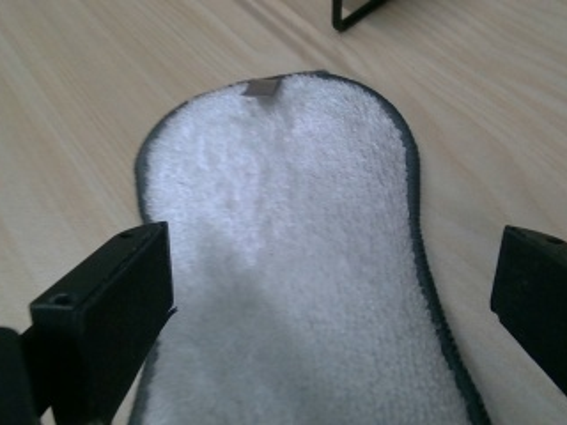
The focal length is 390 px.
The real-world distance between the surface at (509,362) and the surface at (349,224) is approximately 0.064 m.
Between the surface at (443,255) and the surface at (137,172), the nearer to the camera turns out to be the surface at (443,255).
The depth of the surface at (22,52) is 0.185 m.
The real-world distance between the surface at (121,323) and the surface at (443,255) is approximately 0.101 m.
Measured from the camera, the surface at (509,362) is 0.113 m away.
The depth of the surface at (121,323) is 0.070 m.
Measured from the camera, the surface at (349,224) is 0.133 m away.
